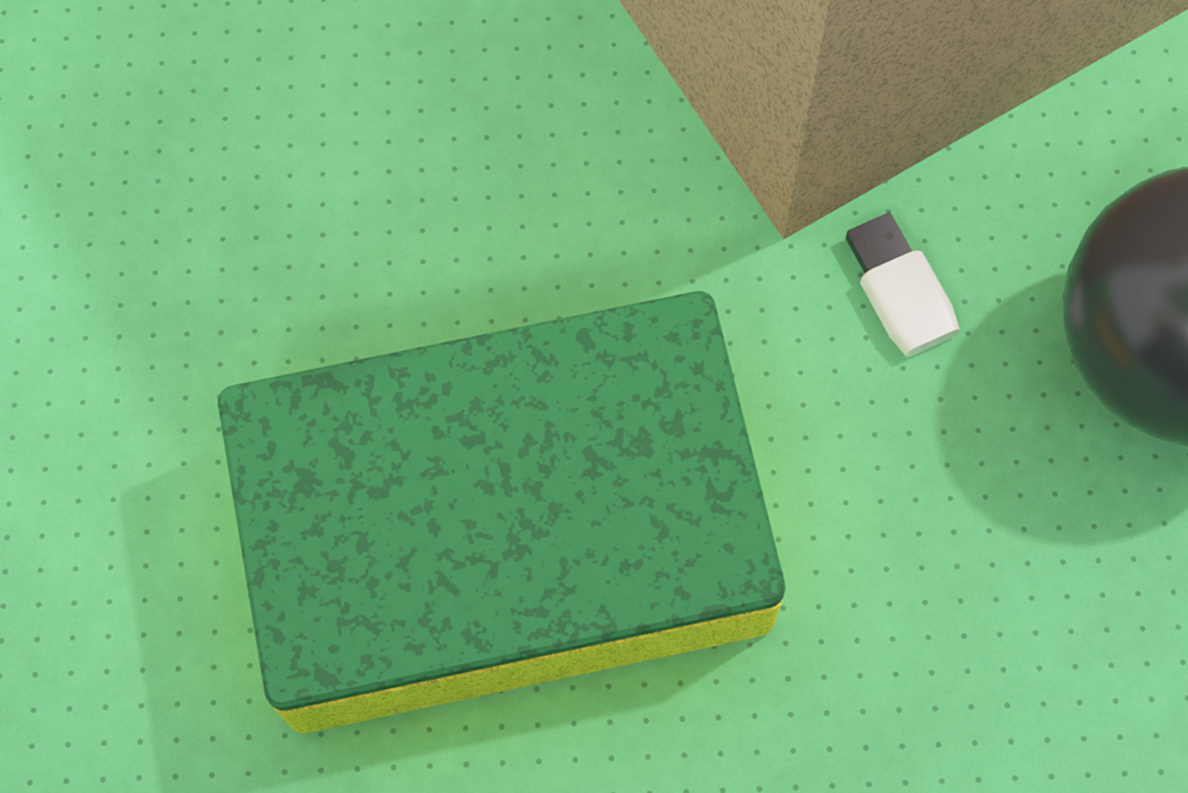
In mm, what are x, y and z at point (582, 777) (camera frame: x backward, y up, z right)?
(-464, -86, -3)

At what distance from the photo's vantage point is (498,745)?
467 millimetres

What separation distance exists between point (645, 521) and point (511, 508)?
2.9 cm

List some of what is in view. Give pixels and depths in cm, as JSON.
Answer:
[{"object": "sponge", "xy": [497, 512], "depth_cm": 44.8}]

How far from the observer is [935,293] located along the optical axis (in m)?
0.493

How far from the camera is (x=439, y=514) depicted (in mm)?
448

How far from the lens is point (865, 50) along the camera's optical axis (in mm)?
428

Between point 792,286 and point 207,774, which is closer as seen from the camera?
point 207,774

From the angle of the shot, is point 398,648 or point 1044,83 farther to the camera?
point 1044,83

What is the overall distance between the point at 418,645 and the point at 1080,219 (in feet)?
0.646

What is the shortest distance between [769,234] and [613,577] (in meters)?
0.109

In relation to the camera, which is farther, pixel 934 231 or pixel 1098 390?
pixel 934 231

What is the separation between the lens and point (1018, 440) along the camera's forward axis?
48.8 centimetres

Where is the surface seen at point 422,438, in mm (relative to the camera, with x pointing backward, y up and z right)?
(-453, -9, -38)

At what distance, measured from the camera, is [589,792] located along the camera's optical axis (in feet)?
1.519

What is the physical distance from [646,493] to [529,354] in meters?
0.041

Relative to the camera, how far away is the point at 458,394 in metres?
0.457

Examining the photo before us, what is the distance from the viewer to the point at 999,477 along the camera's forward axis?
486 mm
